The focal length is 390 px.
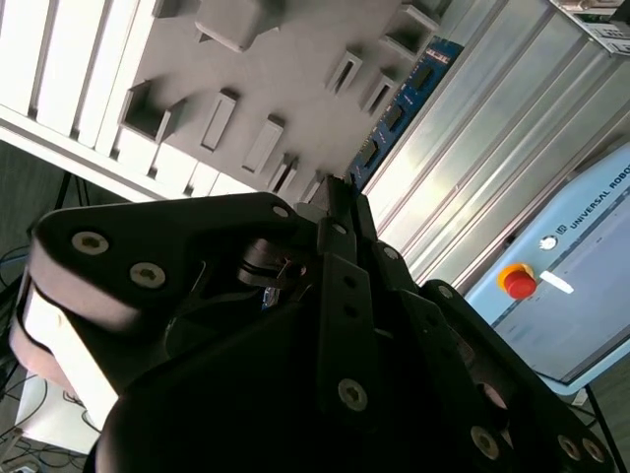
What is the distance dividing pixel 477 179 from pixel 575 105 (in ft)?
0.34

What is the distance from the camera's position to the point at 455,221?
41.7cm

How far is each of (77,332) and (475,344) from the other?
9.7 cm

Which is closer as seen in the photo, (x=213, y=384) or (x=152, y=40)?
(x=213, y=384)

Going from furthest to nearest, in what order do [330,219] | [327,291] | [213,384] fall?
[330,219] > [327,291] > [213,384]

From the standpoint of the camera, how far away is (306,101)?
0.35 metres

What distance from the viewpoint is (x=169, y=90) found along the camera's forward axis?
0.35 m

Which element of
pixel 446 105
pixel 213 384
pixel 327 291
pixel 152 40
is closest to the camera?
pixel 213 384

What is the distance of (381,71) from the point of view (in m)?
0.34

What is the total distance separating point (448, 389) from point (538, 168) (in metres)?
0.38

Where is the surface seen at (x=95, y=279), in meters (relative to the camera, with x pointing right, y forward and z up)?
(-0.038, 0.067, -0.008)

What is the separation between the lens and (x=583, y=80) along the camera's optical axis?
1.123 feet

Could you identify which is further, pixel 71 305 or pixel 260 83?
pixel 260 83

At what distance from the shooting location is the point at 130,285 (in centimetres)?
7.0

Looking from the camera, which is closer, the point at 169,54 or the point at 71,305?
the point at 71,305

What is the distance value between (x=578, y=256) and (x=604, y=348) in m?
0.17

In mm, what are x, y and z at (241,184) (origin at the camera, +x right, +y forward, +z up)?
(-74, 401, 50)

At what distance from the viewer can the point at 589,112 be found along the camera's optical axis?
35.7cm

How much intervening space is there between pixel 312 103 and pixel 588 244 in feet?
1.03

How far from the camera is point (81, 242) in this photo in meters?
0.07

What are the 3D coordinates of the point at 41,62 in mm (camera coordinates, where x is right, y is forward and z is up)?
(-242, 344, 152)

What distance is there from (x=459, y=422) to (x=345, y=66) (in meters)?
0.30

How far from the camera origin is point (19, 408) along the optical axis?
5.678 ft
